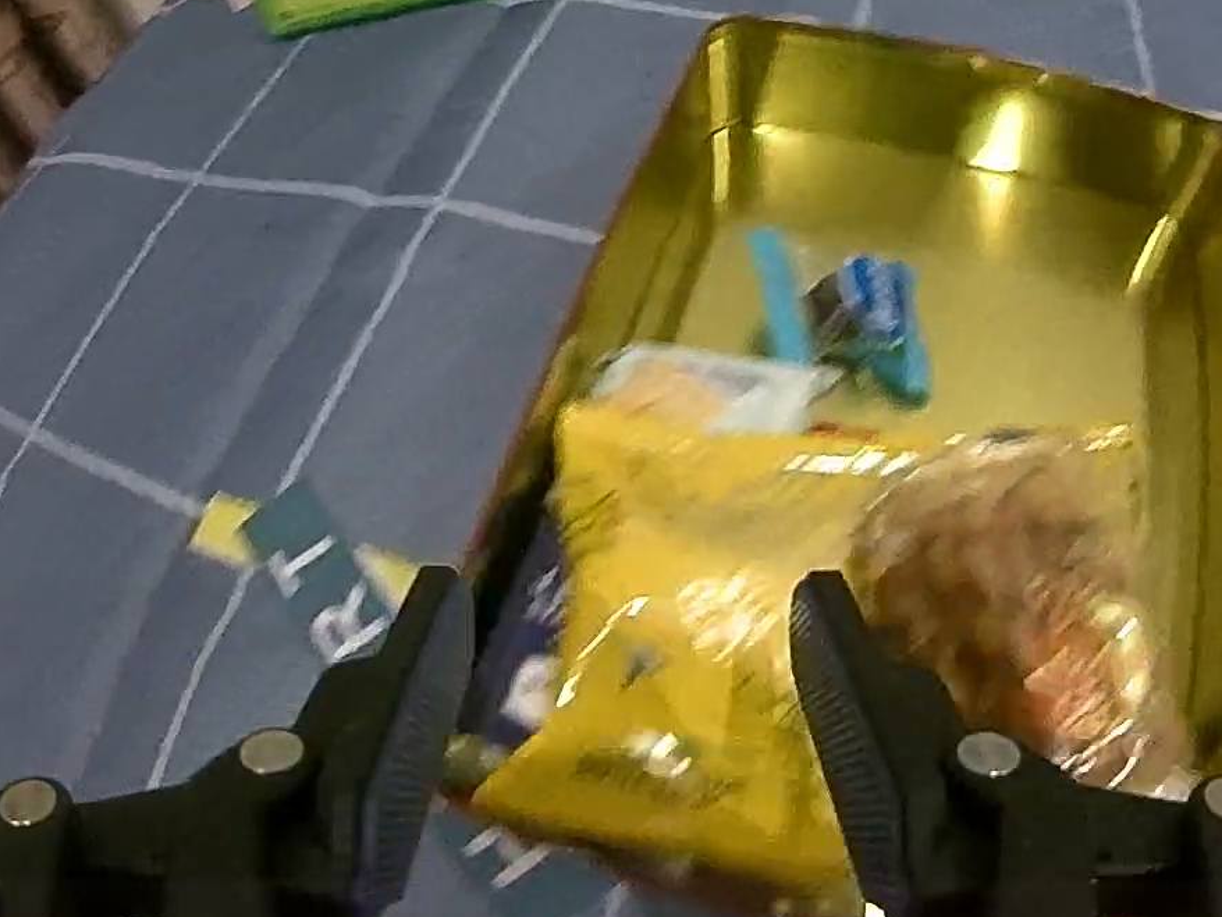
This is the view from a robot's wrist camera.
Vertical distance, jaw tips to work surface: 79 millimetres.
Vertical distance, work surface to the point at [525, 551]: 27 millimetres.
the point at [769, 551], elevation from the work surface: 46 millimetres.
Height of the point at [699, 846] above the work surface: 39 millimetres.
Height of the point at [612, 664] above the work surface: 50 millimetres.
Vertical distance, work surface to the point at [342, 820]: 131 millimetres.
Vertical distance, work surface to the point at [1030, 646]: 56 millimetres.
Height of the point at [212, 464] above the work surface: 0 millimetres.
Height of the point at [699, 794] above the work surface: 41 millimetres.
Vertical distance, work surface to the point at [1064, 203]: 0 millimetres.
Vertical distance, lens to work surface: 207 millimetres.
